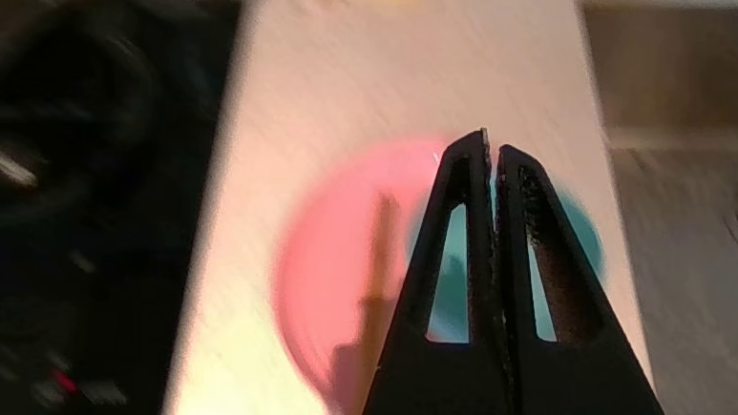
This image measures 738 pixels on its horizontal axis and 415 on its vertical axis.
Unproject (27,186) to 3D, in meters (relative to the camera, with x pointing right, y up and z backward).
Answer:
(-0.232, 0.015, -0.447)

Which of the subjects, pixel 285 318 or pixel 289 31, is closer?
pixel 285 318

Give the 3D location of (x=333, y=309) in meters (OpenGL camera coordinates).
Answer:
(-0.020, -0.062, -0.387)

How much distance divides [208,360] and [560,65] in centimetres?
33.4

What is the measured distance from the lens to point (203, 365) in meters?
0.38

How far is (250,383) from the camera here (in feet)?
1.23

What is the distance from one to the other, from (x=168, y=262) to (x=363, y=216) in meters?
0.13

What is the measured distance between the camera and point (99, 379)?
379 millimetres

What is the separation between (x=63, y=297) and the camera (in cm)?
40.7

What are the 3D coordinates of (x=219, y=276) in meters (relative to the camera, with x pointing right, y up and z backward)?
(-0.094, -0.043, -0.409)

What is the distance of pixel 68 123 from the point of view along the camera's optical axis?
47.3cm

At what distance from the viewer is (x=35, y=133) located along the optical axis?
1.541 ft

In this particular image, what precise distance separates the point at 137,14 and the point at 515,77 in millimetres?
315

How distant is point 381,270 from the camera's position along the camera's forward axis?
0.40m

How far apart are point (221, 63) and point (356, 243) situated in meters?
0.20

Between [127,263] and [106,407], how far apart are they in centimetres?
8.9

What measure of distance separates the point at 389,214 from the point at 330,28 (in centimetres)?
18.7

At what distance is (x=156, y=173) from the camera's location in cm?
44.7

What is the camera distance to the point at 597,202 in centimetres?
41.4

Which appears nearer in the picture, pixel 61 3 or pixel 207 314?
pixel 207 314

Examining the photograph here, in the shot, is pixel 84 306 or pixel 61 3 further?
pixel 61 3
